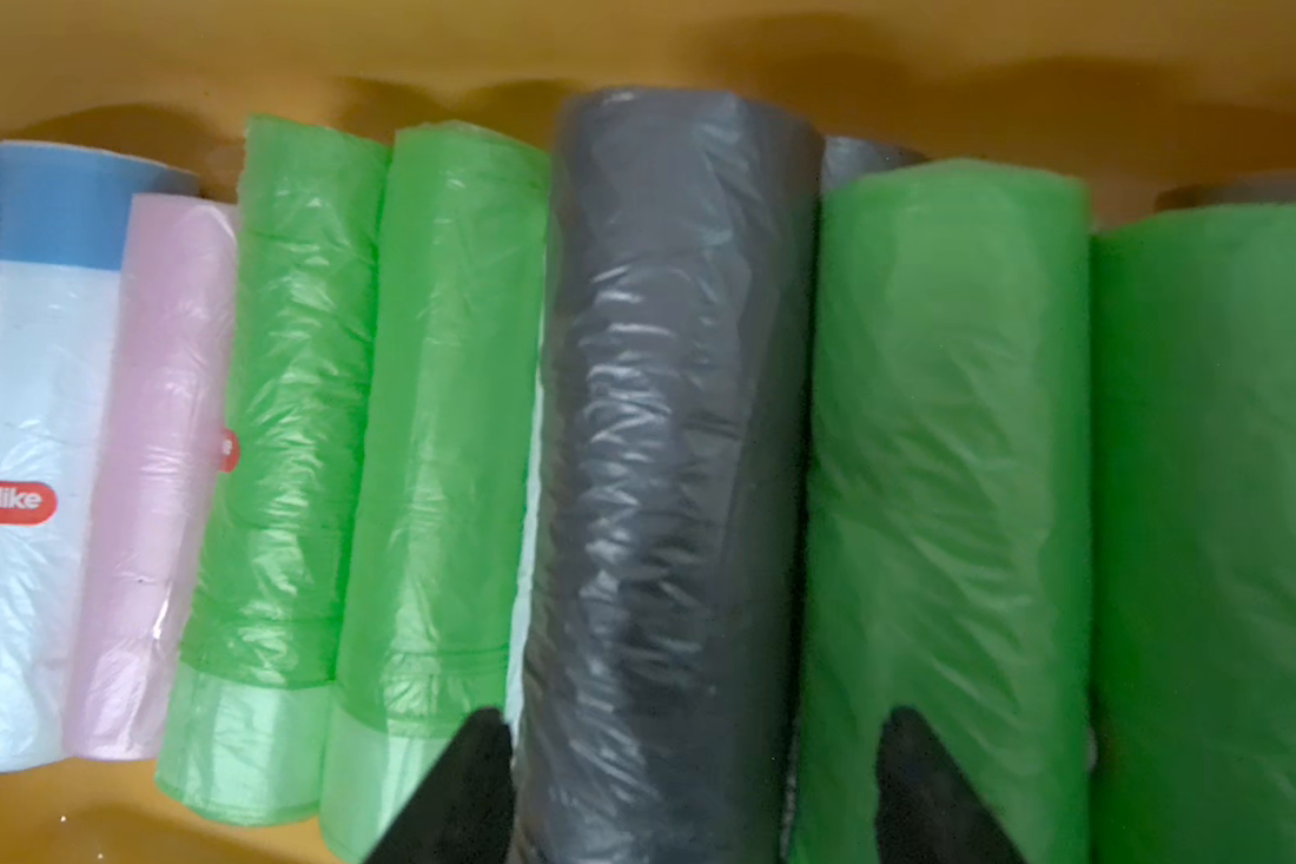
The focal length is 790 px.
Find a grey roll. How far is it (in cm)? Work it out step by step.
Pixel: (662, 420)
Edges: (534, 559), (794, 574)
Size in the image = √((794 − 534)² + (574 − 559)²) = 260 px
Actual size ≈ 4.1 cm
Depth = focal length × actual size / size in the image = 790 × 4.1 / 260 = 12.5 cm
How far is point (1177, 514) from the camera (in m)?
0.106
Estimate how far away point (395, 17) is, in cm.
18.1
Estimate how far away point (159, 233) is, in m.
0.197
